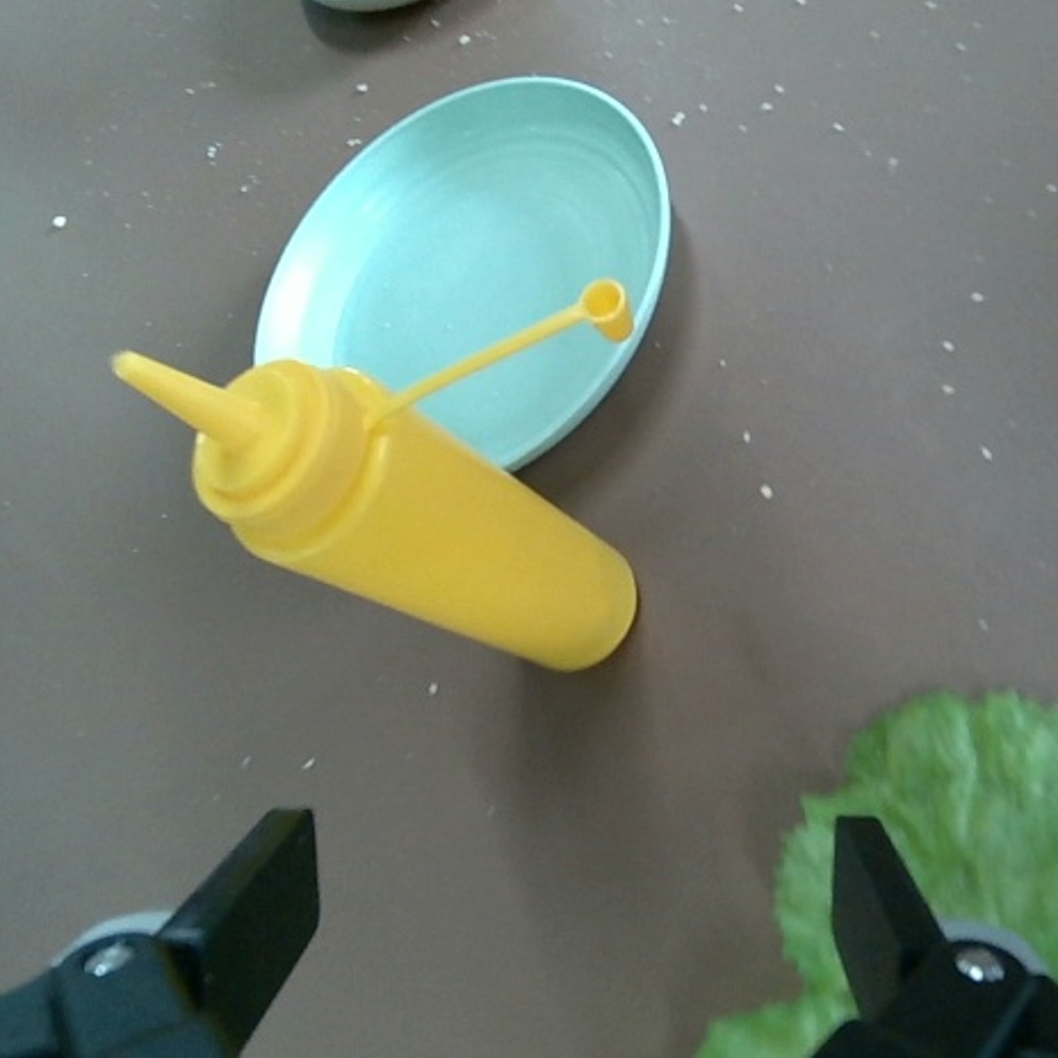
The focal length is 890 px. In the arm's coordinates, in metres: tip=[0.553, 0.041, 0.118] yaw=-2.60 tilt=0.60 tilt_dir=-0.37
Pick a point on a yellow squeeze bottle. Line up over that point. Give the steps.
Yellow squeeze bottle: pixel (329, 475)
Going straight down, the gripper lands at: (756, 832)
Error right in the image ≈ -0.043 m
Error up in the image ≈ 0.069 m
Image right, in the arm's axes = (cos(yaw), sin(yaw)) = (cos(-2.60), sin(-2.60)) = (-0.857, -0.516)
Image up, in the arm's axes = (-sin(yaw), cos(yaw)) = (0.516, -0.857)
Move = error right × image right + error up × image up = -0.043 × (-0.857, -0.516) + 0.069 × (0.516, -0.857) = (0.072, -0.037) m
Goal = tip + move = (0.553, 0.041) + (0.072, -0.037) = (0.625, 0.004) m
Distance to move = √(0.072² + (-0.037)²) = 0.081 m
Already lined up (within 0.02 m)? 0.081 ≥ 0.02, so no
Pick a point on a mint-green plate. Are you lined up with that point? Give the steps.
Mint-green plate: pixel (516, 190)
Going straight down, the gripper lands at: (756, 832)
Error right in the image ≈ -0.092 m
Error up in the image ≈ 0.269 m
Image right, in the arm's axes = (cos(yaw), sin(yaw)) = (cos(-2.60), sin(-2.60)) = (-0.857, -0.516)
Image up, in the arm's axes = (-sin(yaw), cos(yaw)) = (0.516, -0.857)
Move = error right × image right + error up × image up = -0.092 × (-0.857, -0.516) + 0.269 × (0.516, -0.857) = (0.218, -0.183) m
Goal = tip + move = (0.553, 0.041) + (0.218, -0.183) = (0.771, -0.142) m
Distance to move = √(0.218² + (-0.183)²) = 0.285 m
Lined up (within 0.02 m)? 0.285 ≥ 0.02, so no
